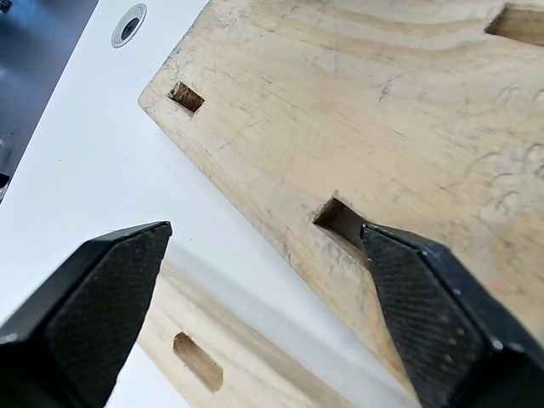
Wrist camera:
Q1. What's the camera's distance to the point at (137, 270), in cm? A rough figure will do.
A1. Estimated at 8 cm.

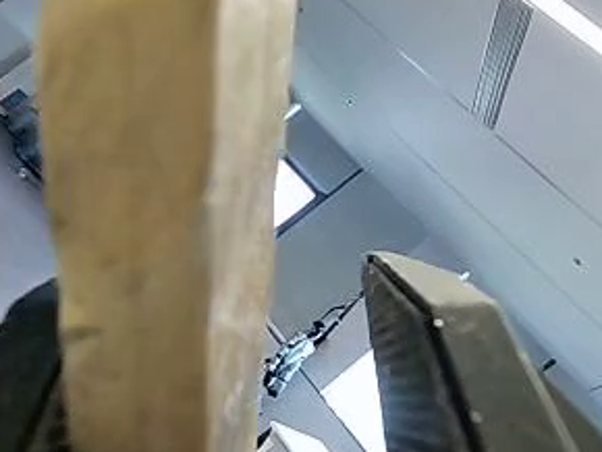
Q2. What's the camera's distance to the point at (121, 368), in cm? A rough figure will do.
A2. Estimated at 6 cm.

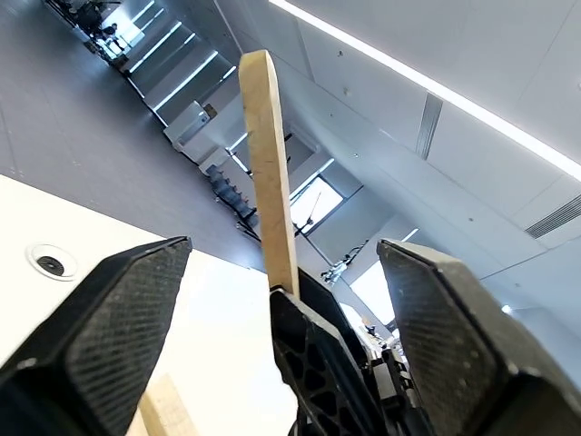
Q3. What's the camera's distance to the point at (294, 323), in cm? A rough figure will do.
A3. Estimated at 11 cm.

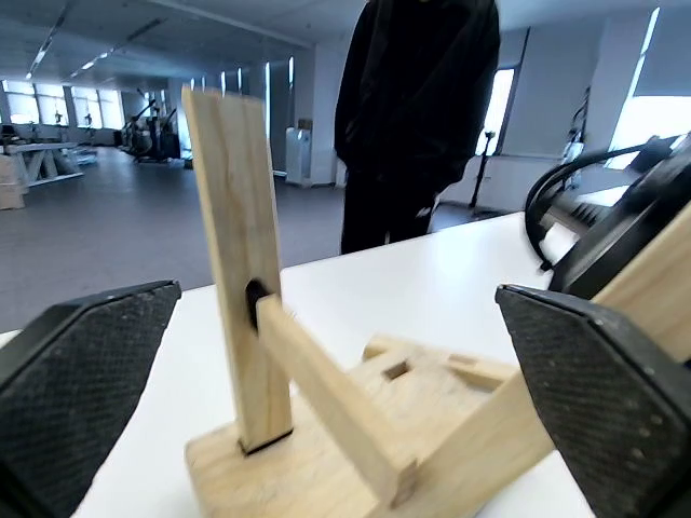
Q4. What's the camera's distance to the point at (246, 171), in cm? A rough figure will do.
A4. Estimated at 17 cm.

